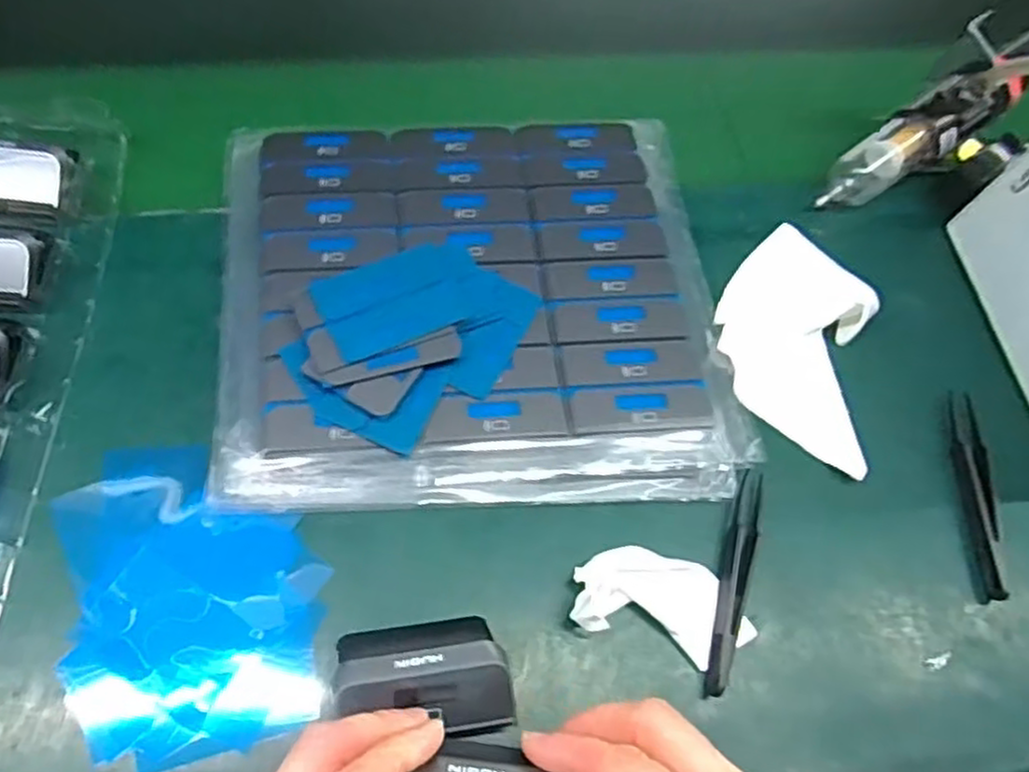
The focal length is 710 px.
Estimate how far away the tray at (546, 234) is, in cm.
38.4
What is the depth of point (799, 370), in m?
0.380
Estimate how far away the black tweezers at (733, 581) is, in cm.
33.7
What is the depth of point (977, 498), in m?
0.355
